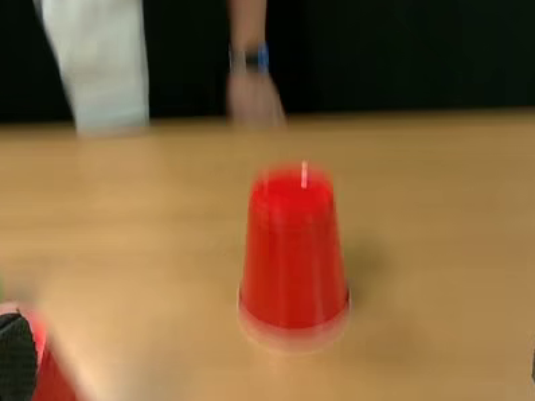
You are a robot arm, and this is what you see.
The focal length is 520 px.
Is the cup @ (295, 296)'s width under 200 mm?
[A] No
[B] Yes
B
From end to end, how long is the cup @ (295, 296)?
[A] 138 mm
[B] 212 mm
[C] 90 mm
A
